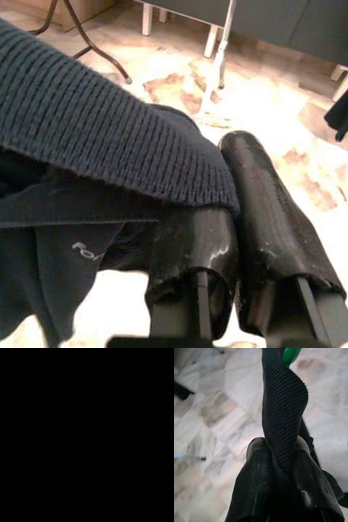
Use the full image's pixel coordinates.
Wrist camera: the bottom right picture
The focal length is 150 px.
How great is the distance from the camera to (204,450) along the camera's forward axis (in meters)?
1.087

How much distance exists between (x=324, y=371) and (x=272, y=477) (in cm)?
105.1

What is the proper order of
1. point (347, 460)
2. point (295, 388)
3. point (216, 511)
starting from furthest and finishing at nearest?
point (216, 511) > point (347, 460) > point (295, 388)

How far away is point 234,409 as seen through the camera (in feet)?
3.583

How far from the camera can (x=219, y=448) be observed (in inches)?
40.84

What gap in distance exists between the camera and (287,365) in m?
0.075

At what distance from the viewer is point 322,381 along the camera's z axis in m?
0.912

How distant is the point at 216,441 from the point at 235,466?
0.255 metres

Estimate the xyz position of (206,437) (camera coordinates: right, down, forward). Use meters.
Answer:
(-0.409, 0.017, 1.116)

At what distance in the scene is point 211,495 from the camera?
94.3cm

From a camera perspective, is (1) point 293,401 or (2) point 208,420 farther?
(2) point 208,420

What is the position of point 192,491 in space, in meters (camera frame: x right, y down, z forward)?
(-0.471, 0.390, 1.008)

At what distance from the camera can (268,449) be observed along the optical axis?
6.6 cm

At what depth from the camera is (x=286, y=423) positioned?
0.062 m

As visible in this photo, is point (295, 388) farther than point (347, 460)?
No

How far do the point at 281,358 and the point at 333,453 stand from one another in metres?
0.787

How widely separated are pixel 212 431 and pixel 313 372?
826 millimetres
